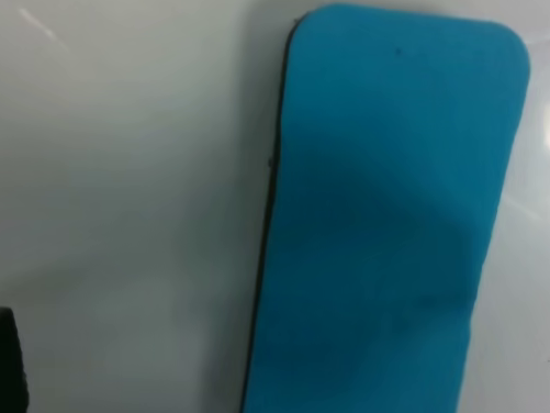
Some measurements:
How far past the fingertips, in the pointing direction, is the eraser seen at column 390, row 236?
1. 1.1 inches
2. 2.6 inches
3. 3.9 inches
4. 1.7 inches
1
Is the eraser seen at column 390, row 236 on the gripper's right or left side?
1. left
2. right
2
